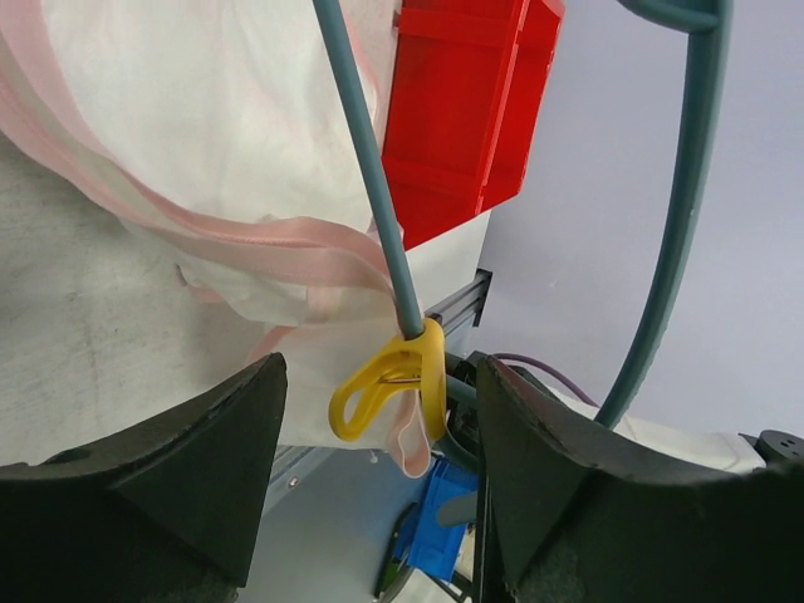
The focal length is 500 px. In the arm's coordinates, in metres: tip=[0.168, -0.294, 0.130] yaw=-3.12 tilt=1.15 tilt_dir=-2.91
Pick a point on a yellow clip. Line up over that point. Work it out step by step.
Yellow clip: pixel (406, 364)
Spot straight below the gripper: (122, 271)
Error right in the image ≈ 0.010 m
Error up in the image ≈ -0.008 m
Image right, in the arm's axes = (cos(yaw), sin(yaw)) = (cos(-3.12), sin(-3.12)) = (-1.000, -0.022)
Image up, in the arm's axes = (-sin(yaw), cos(yaw)) = (0.022, -1.000)
Move = error right · image right + error up · image up = 0.010 · (-1.000, -0.022) + (-0.008) · (0.022, -1.000) = (-0.010, 0.008) m
Target = tip + move = (0.168, -0.294) + (-0.010, 0.008) = (0.158, -0.286) m
Distance to move = √((-0.010)² + 0.008²) = 0.013 m
Already lined up (within 0.02 m)? 0.013 < 0.02, so yes
